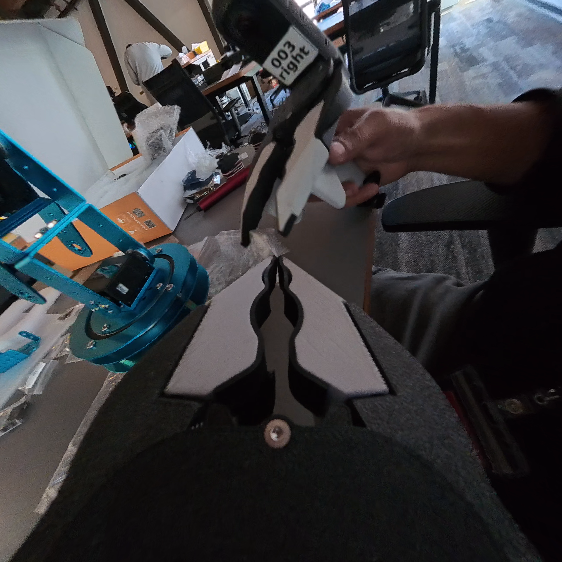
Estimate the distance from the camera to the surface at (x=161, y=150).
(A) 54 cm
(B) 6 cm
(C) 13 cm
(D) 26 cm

A

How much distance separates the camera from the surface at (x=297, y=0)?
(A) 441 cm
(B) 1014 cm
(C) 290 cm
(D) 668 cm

A

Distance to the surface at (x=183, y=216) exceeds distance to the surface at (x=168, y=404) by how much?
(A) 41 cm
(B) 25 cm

A

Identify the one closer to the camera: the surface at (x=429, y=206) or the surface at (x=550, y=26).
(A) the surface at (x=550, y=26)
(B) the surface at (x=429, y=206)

B

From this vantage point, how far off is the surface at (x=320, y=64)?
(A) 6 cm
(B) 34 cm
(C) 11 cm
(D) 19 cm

D

